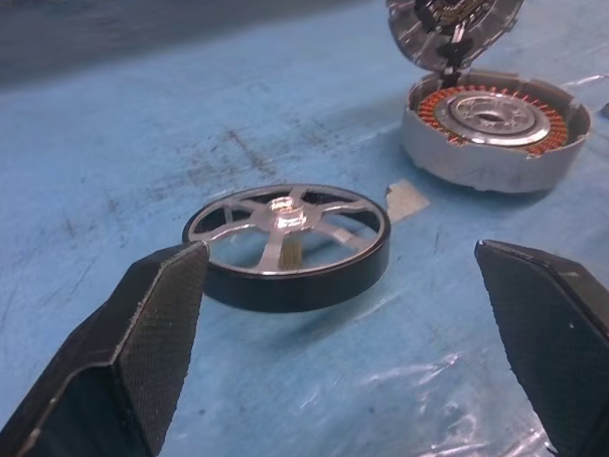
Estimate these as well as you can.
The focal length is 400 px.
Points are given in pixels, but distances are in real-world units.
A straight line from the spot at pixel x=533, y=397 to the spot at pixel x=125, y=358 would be 0.077 m long.
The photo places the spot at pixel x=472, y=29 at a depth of 0.235 m.
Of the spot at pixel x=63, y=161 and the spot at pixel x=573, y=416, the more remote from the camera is the spot at pixel x=63, y=161.
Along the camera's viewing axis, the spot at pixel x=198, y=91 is 0.303 m out.
